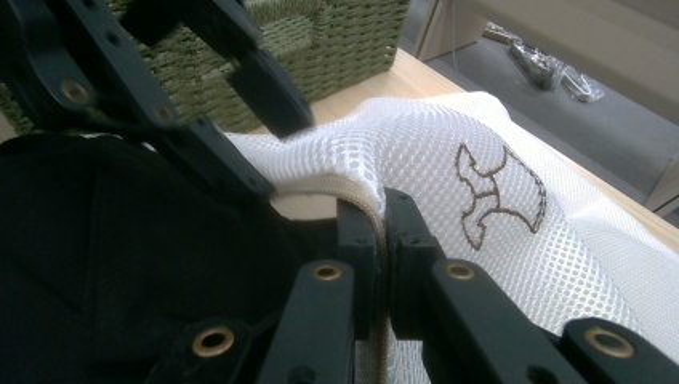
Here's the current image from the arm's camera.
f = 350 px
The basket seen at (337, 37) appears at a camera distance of 346 mm.
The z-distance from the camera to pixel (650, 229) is 352 mm.
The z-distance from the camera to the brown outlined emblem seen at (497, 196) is 170 mm.
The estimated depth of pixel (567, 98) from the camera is 2054 mm.
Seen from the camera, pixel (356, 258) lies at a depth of 77 mm.
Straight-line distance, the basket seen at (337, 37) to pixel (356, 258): 318 mm.
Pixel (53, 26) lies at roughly 92 mm from the camera.
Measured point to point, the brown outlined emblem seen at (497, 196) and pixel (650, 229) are 304 mm apart.
